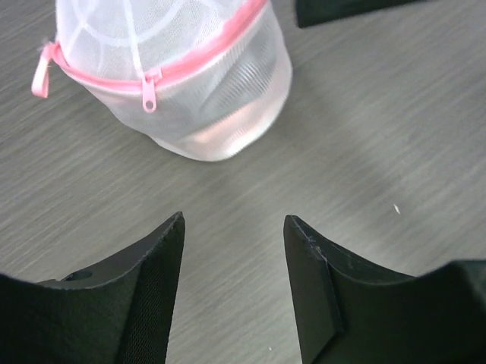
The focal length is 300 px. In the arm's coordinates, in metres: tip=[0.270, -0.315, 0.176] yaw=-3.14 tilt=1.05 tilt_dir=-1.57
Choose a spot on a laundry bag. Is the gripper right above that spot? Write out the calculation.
Laundry bag: at (193, 73)
Spot straight below the gripper: (237, 228)
Error right in the picture ≈ -0.026 m
Error up in the picture ≈ 0.085 m
Picture right, in the arm's axes = (cos(yaw), sin(yaw)) = (cos(-3.14), sin(-3.14)) = (-1.000, -0.002)
Picture up, in the arm's axes = (-sin(yaw), cos(yaw)) = (0.002, -1.000)
Move = error right · picture right + error up · picture up = -0.026 · (-1.000, -0.002) + 0.085 · (0.002, -1.000) = (0.026, -0.085) m
Goal = tip + move = (0.270, -0.315) + (0.026, -0.085) = (0.296, -0.400) m
Distance to move = √(0.026² + (-0.085)²) = 0.089 m
Lined up (within 0.02 m)? 0.089 ≥ 0.02, so no
